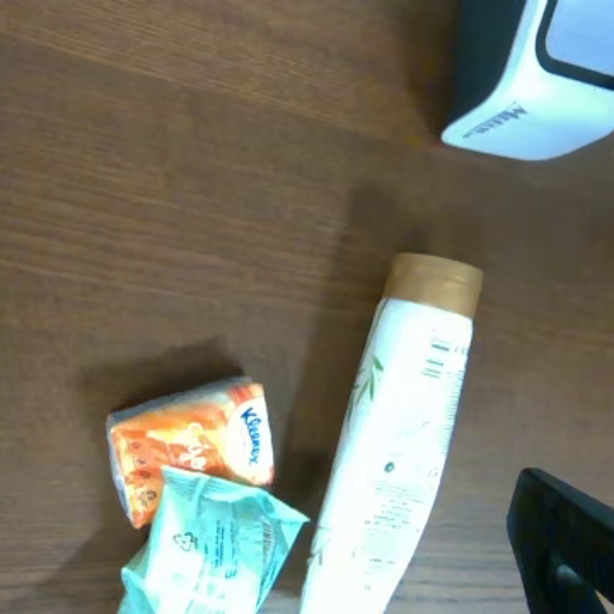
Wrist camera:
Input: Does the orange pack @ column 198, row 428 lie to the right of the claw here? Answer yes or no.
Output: No.
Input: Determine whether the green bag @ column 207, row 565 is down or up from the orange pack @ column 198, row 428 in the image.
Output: Down.
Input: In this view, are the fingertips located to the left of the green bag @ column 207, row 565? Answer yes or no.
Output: No.
